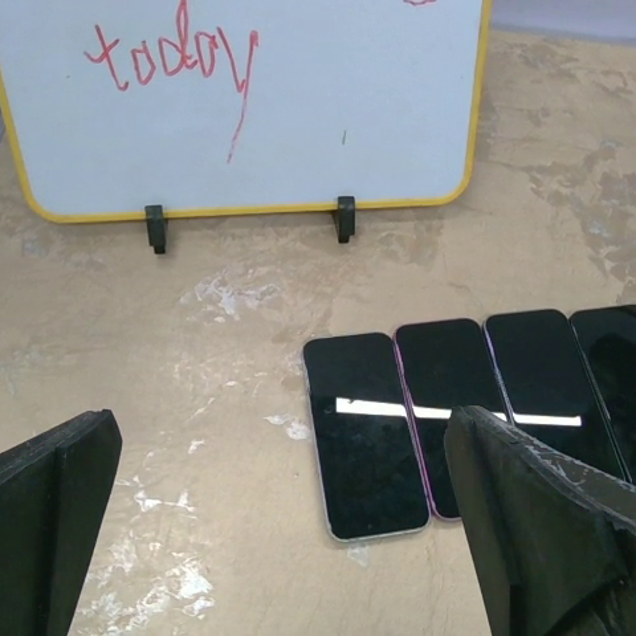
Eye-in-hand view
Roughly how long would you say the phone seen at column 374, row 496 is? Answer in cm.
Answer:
Around 14.3 cm long.
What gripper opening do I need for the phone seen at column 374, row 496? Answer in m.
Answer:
Around 0.068 m, I'd say.
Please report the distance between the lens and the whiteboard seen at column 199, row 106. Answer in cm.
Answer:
The depth is 41.0 cm.
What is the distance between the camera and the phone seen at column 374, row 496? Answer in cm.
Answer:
Roughly 38.6 cm.
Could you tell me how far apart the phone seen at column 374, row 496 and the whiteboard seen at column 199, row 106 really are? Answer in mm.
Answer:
About 301 mm apart.
